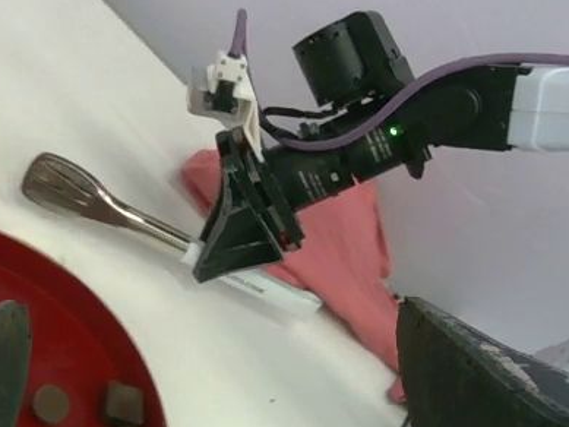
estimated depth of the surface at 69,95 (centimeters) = 64.7
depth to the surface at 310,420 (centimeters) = 55.2
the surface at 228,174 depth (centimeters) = 48.9
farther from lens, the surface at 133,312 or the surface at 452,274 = surface at 452,274
